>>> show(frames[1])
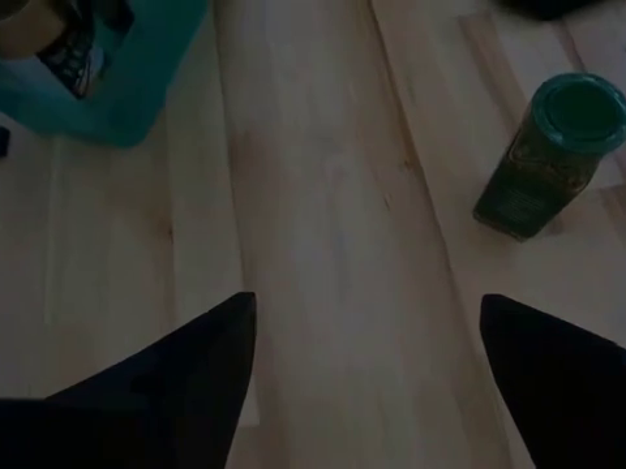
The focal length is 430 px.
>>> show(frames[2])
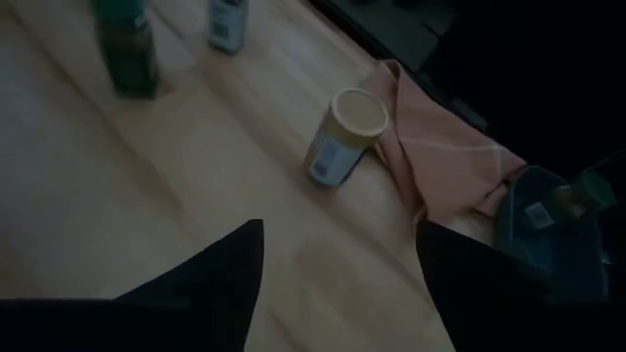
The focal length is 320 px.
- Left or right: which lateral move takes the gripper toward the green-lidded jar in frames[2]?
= left
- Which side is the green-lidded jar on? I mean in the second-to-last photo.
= right
